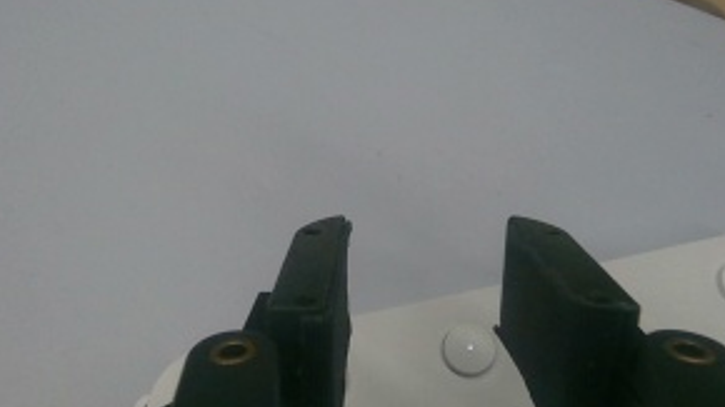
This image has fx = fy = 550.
Input: Planning a pinch grasp on the round white button: how wide is it, in mm?
Output: 14mm
Input: In this picture, how far from the camera is the round white button, in mm?
Output: 149mm
Input: What is the Euclidean distance between the strip at (678,295) and the round white button at (468,348), in mm?
Output: 64mm
